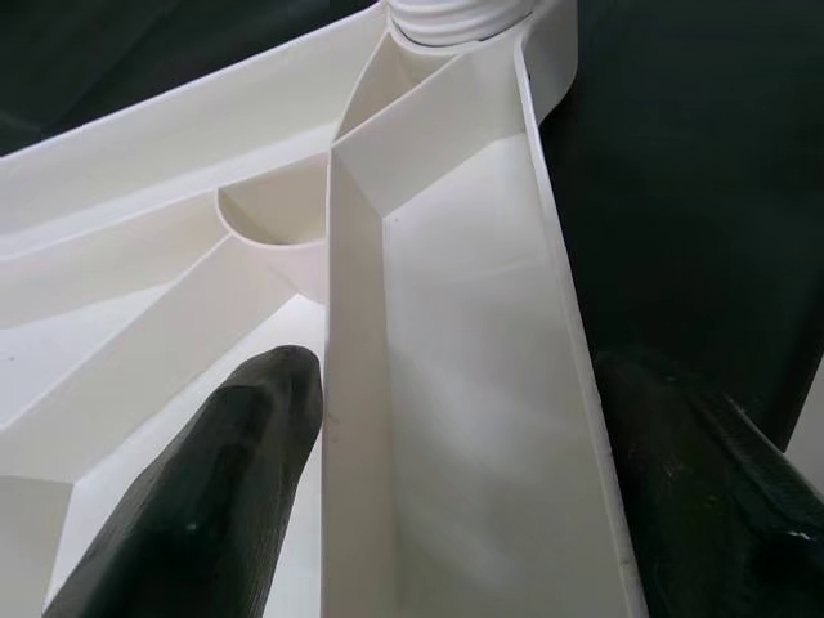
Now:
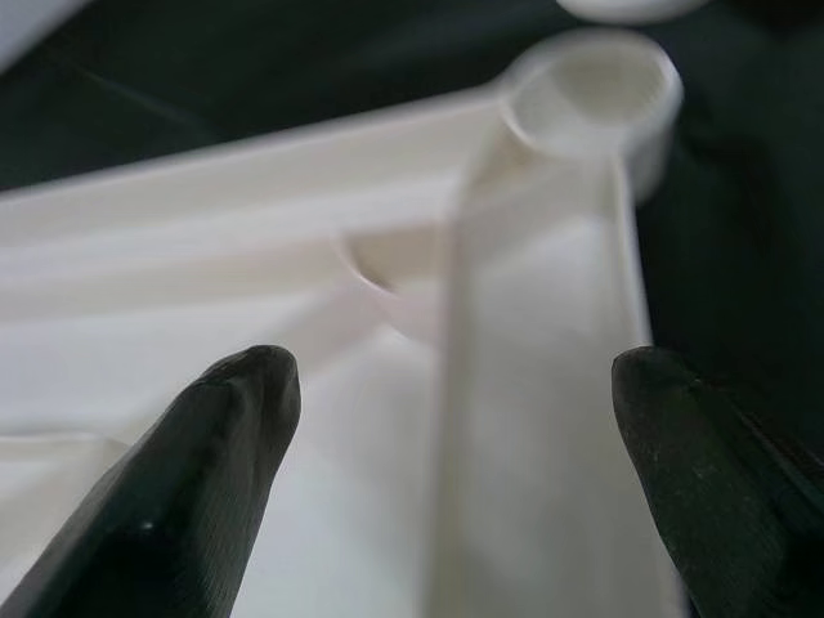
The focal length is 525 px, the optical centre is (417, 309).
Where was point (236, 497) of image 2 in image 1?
on the gripper
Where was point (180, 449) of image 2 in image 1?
on the gripper
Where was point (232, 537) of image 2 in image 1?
on the gripper
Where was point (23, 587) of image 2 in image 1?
on the gripper
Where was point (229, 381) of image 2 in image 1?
on the gripper
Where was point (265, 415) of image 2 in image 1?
on the gripper
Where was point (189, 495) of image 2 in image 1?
on the gripper
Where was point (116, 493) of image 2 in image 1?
on the gripper
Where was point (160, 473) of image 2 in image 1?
on the gripper
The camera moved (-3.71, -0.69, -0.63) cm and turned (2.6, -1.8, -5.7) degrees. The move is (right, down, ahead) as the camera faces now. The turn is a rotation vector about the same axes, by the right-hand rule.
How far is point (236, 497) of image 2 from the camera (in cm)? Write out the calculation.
Same point in image 1: it moves with the camera, so can't triangulate
Depth ~ 7.1 cm
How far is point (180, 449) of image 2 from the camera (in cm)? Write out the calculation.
Same point in image 1: it moves with the camera, so can't triangulate
Depth ~ 6.4 cm
